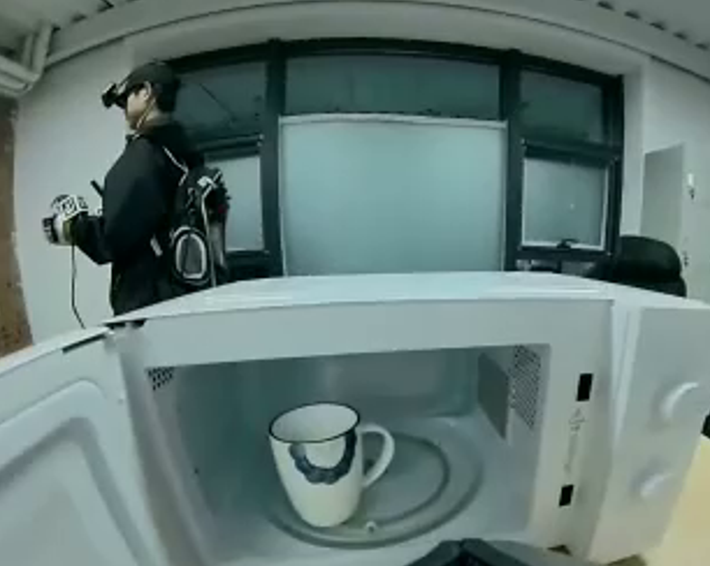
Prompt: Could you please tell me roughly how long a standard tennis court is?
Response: A standard tennis court is about 23.8 metres long.

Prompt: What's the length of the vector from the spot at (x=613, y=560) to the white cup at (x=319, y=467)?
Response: about 275mm

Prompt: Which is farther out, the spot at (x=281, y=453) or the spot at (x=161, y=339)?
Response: the spot at (x=281, y=453)

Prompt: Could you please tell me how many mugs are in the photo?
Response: Just one.

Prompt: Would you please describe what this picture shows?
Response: An open white microwave holds a white mug with a dark design, while a person in dark clothing with a backpack and headgear stands behind it near some frosted windows.

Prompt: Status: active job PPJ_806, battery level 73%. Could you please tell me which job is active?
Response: The active job is PPJ_806.

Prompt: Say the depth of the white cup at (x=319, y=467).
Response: about 252mm

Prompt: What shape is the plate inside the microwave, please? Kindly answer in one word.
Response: Round

